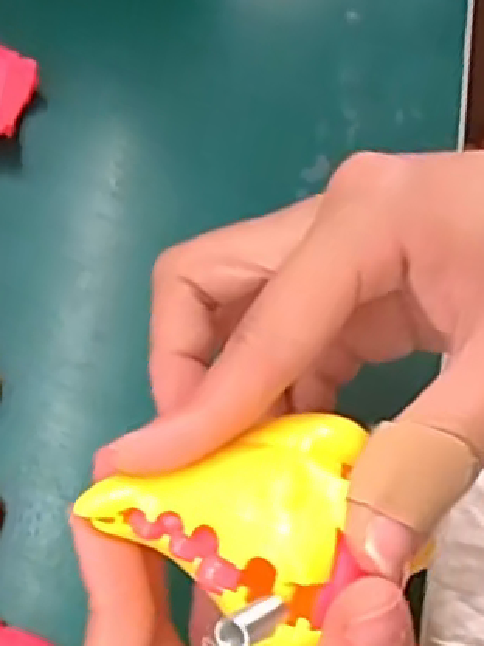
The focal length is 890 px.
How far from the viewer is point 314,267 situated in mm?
185

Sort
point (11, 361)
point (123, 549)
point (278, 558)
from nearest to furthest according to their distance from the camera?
point (278, 558)
point (123, 549)
point (11, 361)

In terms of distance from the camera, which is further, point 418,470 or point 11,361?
point 11,361

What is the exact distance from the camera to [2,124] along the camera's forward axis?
293 millimetres

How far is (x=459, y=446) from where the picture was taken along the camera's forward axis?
0.172 m

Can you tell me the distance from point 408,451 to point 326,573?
2.8 centimetres

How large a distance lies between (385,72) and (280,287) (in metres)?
0.155

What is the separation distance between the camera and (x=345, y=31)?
1.041 feet

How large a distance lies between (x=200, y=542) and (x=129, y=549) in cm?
1.8

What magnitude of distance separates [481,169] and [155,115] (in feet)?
0.513

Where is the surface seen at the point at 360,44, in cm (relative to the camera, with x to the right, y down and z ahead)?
(3.9, -9.4, 31.6)

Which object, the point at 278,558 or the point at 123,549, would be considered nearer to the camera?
the point at 278,558

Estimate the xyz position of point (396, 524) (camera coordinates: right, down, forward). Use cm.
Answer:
(2.9, 3.8, 16.6)

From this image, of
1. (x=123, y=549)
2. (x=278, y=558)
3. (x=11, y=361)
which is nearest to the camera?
(x=278, y=558)

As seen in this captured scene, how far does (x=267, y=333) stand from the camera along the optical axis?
0.184 metres

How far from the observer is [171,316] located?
211 millimetres

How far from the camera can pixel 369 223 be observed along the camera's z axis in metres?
0.183

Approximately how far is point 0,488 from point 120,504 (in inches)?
4.27

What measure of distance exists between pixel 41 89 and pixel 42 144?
0.067ft

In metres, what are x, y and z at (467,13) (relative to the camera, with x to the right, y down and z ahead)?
(0.077, -0.106, 0.325)

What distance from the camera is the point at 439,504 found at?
0.559 ft

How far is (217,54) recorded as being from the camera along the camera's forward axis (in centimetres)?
31.7

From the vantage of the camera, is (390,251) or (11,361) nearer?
(390,251)
